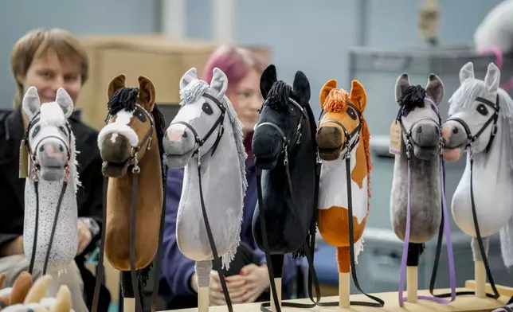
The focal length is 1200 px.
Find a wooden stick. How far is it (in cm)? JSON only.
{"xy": [479, 278], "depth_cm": 304.4}
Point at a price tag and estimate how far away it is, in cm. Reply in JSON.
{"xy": [395, 138], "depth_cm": 286.7}
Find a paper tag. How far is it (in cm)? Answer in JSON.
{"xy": [24, 160], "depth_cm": 257.1}
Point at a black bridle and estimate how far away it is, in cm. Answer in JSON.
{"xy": [203, 209], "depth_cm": 260.5}
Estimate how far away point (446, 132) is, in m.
2.864
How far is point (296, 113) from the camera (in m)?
2.683
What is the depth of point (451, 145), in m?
2.865
